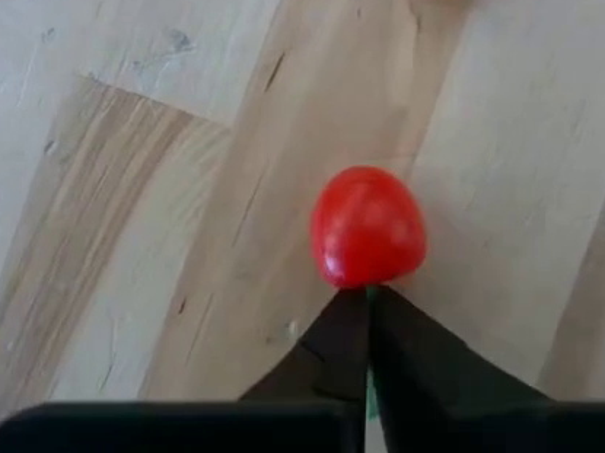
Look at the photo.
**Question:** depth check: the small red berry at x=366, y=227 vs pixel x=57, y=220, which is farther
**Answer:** Pixel x=57, y=220, by depth.

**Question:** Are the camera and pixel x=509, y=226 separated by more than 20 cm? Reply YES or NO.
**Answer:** NO

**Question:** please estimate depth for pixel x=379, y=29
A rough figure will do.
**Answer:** Estimated at 11 cm.

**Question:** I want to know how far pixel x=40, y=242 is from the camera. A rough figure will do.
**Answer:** It's roughly 12 cm from the lens.

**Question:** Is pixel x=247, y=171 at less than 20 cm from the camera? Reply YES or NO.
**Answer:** YES

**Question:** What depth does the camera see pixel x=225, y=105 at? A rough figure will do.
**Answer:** Depth: 11 cm.

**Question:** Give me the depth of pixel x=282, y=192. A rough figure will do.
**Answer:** Estimated at 11 cm.

